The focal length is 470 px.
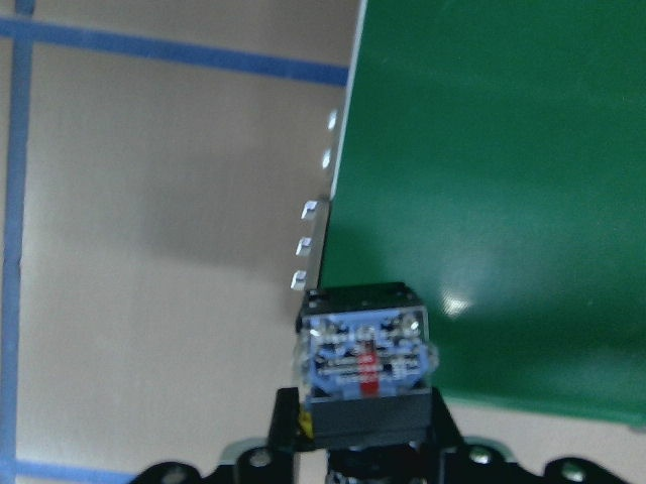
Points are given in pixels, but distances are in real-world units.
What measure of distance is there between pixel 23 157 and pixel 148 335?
0.375ft

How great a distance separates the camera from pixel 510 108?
0.577 feet

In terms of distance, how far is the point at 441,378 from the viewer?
0.192 m

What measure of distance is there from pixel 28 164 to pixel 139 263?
77mm

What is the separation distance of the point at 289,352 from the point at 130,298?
9.2 cm

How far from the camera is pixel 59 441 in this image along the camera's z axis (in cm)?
26.8

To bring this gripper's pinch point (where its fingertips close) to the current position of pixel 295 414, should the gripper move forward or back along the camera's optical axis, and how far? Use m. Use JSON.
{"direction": "back", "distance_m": 0.023}

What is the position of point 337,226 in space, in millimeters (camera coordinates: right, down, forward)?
(4, -6, 181)

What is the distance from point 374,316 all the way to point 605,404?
0.448 ft

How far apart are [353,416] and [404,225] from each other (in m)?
0.084

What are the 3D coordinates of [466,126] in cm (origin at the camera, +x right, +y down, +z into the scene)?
(5.3, -4.4, 17.7)

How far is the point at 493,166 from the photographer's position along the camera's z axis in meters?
0.179

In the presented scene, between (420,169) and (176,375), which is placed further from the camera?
(176,375)

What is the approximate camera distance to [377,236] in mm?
182

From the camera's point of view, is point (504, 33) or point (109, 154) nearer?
point (504, 33)

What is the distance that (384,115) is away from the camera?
175 mm

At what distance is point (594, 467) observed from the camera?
104 mm

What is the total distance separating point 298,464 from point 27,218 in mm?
206

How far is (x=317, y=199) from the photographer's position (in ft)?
0.819

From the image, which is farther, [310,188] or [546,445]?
[546,445]

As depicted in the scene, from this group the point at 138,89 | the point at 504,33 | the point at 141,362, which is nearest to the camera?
the point at 504,33

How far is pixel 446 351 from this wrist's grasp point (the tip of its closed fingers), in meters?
0.049

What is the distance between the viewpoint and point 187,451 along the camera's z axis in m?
0.270

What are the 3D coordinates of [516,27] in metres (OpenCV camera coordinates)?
(0.069, -0.079, 0.171)

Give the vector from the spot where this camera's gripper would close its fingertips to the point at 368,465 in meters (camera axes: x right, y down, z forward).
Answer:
(-0.001, 0.002, -0.035)

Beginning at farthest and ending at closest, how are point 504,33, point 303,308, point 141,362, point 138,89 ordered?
point 141,362 > point 138,89 > point 504,33 > point 303,308

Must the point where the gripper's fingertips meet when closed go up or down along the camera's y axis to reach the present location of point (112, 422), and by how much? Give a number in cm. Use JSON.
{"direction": "down", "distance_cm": 4.6}
